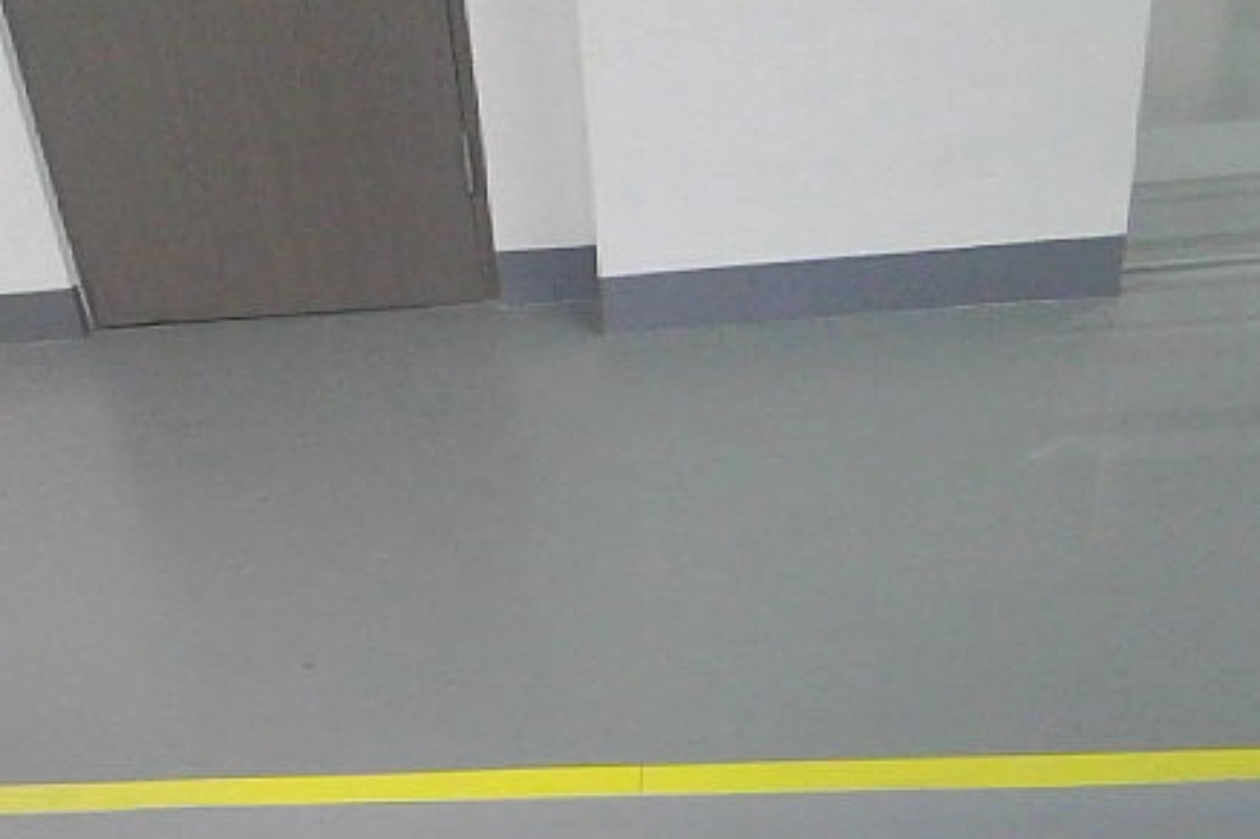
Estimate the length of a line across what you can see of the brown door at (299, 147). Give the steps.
Real span: about 90.7 cm
Edges: (48, 164), (480, 135)
Span in the image = sqrt((480 - 48)^2 + (164 - 135)^2) = 433 px
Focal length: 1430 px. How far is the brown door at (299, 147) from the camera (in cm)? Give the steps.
Depth = focal length * real span / span in the image = 1430 * 90.7 / 433 = 299.5 cm
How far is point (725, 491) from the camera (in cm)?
213.9
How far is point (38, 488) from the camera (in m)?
2.475
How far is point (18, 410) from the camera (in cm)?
281.7
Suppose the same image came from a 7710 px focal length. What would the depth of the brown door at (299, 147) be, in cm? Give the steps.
Depth = focal length * real span / span in the image = 7710 * 90.7 / 433 = 1615.0 cm
